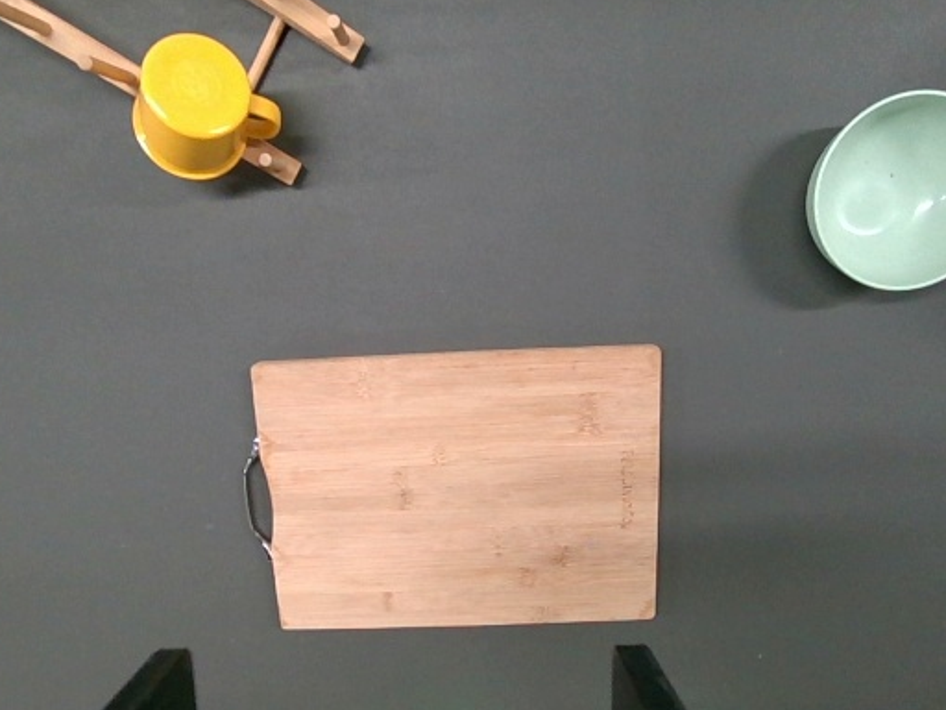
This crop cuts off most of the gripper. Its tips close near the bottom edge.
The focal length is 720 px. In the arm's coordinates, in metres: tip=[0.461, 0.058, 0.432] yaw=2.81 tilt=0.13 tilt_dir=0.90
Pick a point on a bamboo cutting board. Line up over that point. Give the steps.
Bamboo cutting board: at (455, 489)
Where the gripper would land: (460, 390)
Offset right in the picture ≈ -0.006 m
Offset up in the picture ≈ -0.084 m
Picture right, in the arm's axes = (cos(yaw), sin(yaw)) = (cos(2.81), sin(2.81)) = (-0.946, 0.326)
Picture up, in the arm's axes = (-sin(yaw), cos(yaw)) = (-0.326, -0.946)
Move = offset right × picture right + offset up × picture up = -0.006 × (-0.946, 0.326) + (-0.084) × (-0.326, -0.946) = (0.033, 0.078) m
Target = tip + move = (0.461, 0.058) + (0.033, 0.078) = (0.494, 0.136) m
Distance to move = √(0.033² + 0.078²) = 0.085 m
Lined up already (within 0.02 m)? 0.085 ≥ 0.02, so no
